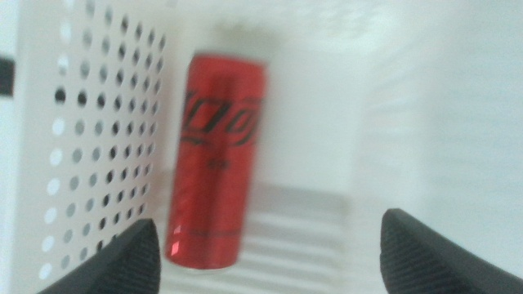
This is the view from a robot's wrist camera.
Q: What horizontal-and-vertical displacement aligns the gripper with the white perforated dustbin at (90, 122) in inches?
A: 4.0 to the left, then 0.2 up
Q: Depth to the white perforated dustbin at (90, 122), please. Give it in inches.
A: 8.3
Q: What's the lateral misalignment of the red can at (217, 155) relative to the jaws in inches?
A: 1.3 to the left
